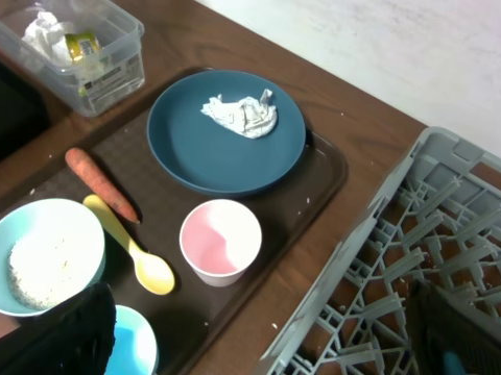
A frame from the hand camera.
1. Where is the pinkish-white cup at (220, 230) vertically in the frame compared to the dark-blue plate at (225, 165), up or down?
down
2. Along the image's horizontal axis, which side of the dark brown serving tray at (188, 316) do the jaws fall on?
right
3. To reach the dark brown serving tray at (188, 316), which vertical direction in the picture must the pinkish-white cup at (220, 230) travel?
down
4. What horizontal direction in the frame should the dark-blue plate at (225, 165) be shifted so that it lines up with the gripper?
right
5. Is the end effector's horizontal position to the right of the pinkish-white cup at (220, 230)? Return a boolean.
True
